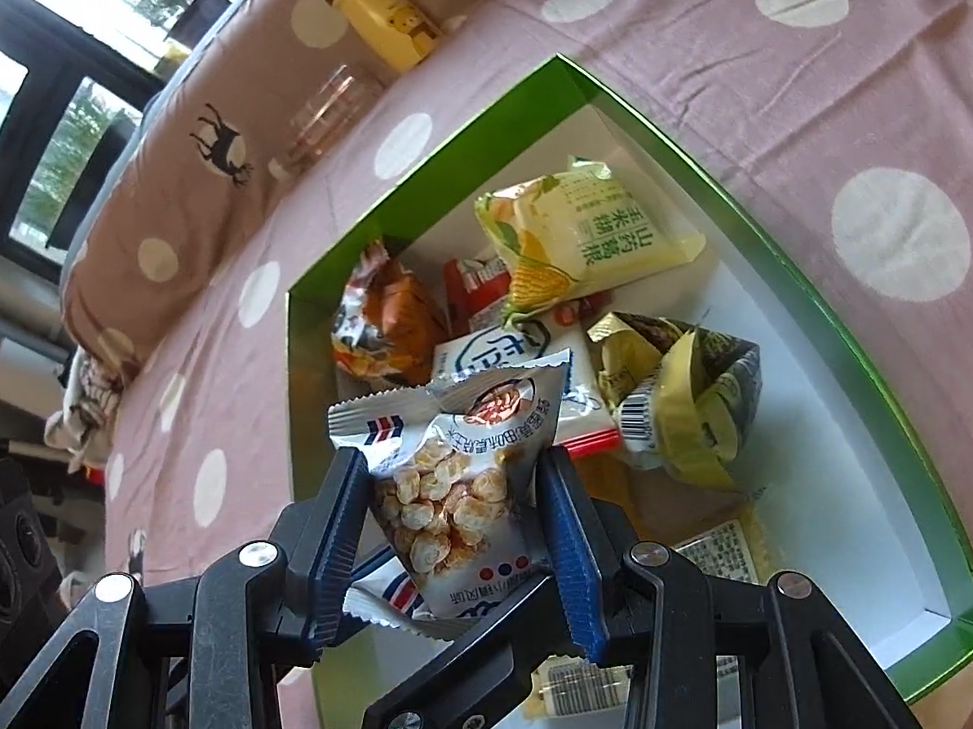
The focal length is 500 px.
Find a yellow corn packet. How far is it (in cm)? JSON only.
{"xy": [584, 236], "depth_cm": 19.7}
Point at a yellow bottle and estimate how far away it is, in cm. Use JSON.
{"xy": [386, 15], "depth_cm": 45.5}
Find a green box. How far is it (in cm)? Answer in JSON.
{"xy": [786, 283], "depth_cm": 11.8}
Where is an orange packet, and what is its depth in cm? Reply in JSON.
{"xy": [381, 318], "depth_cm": 23.2}
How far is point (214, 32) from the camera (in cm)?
53.9
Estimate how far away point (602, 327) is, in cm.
14.2
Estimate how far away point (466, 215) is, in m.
0.272
